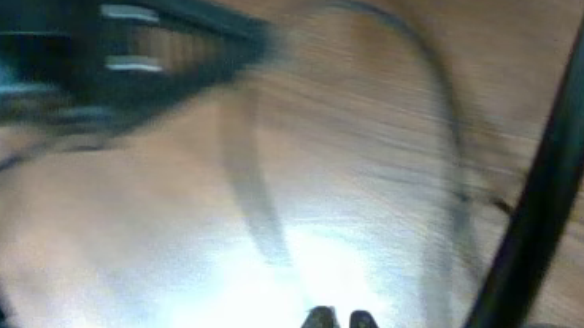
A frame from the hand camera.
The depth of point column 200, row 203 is 373 mm.
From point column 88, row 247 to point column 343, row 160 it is 345 mm.
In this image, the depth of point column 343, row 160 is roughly 271 mm.
